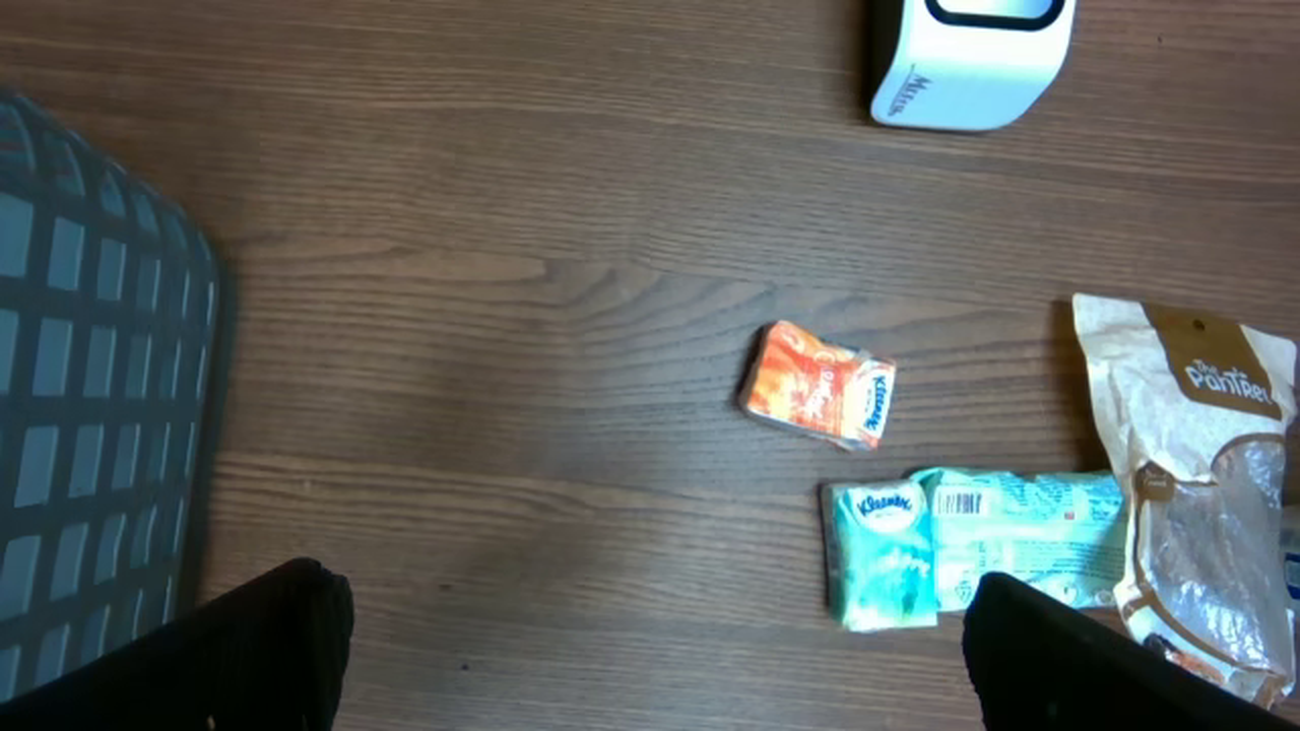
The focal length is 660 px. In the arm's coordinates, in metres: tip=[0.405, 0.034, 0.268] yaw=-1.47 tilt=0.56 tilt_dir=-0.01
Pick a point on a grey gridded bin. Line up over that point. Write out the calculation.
Grey gridded bin: at (110, 277)
Going straight down, the gripper lands at: (616, 477)
Gap right in the image ~ -0.191 m
Gap up in the image ~ 0.079 m
Image right, in the arm's axes = (cos(yaw), sin(yaw)) = (cos(-1.47), sin(-1.47)) = (0.101, -0.995)
Image up, in the arm's axes = (-sin(yaw), cos(yaw)) = (0.995, 0.101)
Move = gap right * image right + gap up * image up = -0.191 * (0.101, -0.995) + 0.079 * (0.995, 0.101) = (0.059, 0.198) m
Goal = tip + move = (0.405, 0.034) + (0.059, 0.198) = (0.464, 0.232) m
Distance to move = sqrt(0.059**2 + 0.198**2) = 0.207 m
Lined up before moving (within 0.02 m)? 0.207 >= 0.02, so no
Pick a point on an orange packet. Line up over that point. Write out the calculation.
Orange packet: at (819, 388)
Going straight down, the gripper lands at: (616, 477)
Gap right in the image ~ 0.105 m
Gap up in the image ~ 0.049 m
Image right, in the arm's axes = (cos(yaw), sin(yaw)) = (cos(-1.47), sin(-1.47)) = (0.101, -0.995)
Image up, in the arm's axes = (-sin(yaw), cos(yaw)) = (0.995, 0.101)
Move = gap right * image right + gap up * image up = 0.105 * (0.101, -0.995) + 0.049 * (0.995, 0.101) = (0.059, -0.100) m
Goal = tip + move = (0.405, 0.034) + (0.059, -0.100) = (0.464, -0.066) m
Distance to move = sqrt(0.059**2 + (-0.100)**2) = 0.116 m
Lined up before moving (within 0.02 m)? 0.116 >= 0.02, so no
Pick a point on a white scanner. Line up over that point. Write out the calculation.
White scanner: at (967, 70)
Going straight down, the gripper lands at: (616, 477)
Gap right in the image ~ 0.177 m
Gap up in the image ~ 0.214 m
Image right, in the arm's axes = (cos(yaw), sin(yaw)) = (cos(-1.47), sin(-1.47)) = (0.101, -0.995)
Image up, in the arm's axes = (-sin(yaw), cos(yaw)) = (0.995, 0.101)
Move = gap right * image right + gap up * image up = 0.177 * (0.101, -0.995) + 0.214 * (0.995, 0.101) = (0.231, -0.155) m
Goal = tip + move = (0.405, 0.034) + (0.231, -0.155) = (0.636, -0.121) m
Distance to move = sqrt(0.231**2 + (-0.155)**2) = 0.278 m
Lined up before moving (within 0.02 m)? 0.278 >= 0.02, so no
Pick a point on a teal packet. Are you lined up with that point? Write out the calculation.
Teal packet: at (874, 514)
Going straight down, the gripper lands at: (616, 477)
Gap right in the image ~ 0.135 m
Gap up in the image ~ -0.017 m
Image right, in the arm's axes = (cos(yaw), sin(yaw)) = (cos(-1.47), sin(-1.47)) = (0.101, -0.995)
Image up, in the arm's axes = (-sin(yaw), cos(yaw)) = (0.995, 0.101)
Move = gap right * image right + gap up * image up = 0.135 * (0.101, -0.995) + (-0.017) * (0.995, 0.101) = (-0.003, -0.136) m
Goal = tip + move = (0.405, 0.034) + (-0.003, -0.136) = (0.402, -0.102) m
Distance to move = sqrt((-0.003)**2 + (-0.136)**2) = 0.136 m
Lined up (within 0.02 m)? 0.136 >= 0.02, so no
